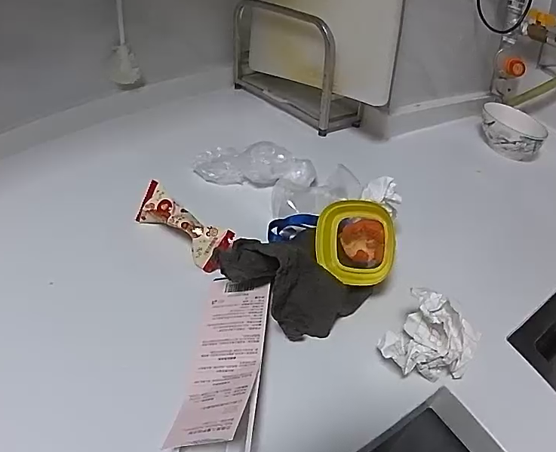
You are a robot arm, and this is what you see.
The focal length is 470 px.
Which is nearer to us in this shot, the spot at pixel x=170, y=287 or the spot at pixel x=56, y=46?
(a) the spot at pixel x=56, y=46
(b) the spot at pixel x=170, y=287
(b)
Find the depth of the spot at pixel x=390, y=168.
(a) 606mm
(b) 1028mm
(a)
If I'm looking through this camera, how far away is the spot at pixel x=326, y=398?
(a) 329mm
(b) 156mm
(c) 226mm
(a)
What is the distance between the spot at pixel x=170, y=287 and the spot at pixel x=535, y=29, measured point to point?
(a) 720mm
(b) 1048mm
(a)
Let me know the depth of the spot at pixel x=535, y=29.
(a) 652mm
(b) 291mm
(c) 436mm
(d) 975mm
(a)
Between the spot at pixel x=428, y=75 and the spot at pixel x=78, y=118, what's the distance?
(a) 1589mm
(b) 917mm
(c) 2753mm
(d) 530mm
(d)
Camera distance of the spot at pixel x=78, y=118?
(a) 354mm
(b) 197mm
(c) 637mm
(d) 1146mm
(c)
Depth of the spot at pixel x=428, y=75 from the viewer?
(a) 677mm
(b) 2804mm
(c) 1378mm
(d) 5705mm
(a)
